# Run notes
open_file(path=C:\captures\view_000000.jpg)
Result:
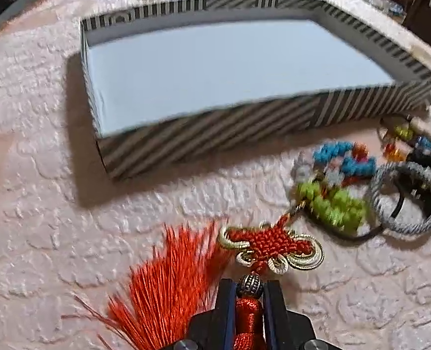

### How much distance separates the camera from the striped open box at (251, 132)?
19.9 centimeters

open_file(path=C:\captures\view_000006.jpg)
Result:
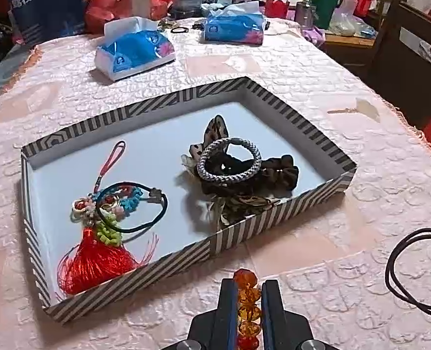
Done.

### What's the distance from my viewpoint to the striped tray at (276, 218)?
27.9 centimeters

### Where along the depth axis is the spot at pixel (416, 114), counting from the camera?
80.1 centimeters

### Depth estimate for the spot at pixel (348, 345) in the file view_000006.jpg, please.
20.3 centimeters

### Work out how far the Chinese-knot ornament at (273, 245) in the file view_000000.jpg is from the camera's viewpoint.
13.2 centimeters

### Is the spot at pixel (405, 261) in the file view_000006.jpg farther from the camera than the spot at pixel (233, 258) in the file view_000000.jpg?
yes

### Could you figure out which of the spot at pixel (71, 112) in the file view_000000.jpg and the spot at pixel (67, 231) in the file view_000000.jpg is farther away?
the spot at pixel (71, 112) in the file view_000000.jpg

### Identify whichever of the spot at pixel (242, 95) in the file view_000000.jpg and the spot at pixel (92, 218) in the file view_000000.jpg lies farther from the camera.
the spot at pixel (242, 95) in the file view_000000.jpg

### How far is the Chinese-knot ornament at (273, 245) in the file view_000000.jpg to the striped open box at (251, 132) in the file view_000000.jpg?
9.0 centimeters

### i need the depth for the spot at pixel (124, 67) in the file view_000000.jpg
27.0 centimeters

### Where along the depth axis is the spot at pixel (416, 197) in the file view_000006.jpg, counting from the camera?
32.8 centimeters

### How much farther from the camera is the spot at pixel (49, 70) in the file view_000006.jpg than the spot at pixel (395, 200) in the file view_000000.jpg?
38.8 centimeters

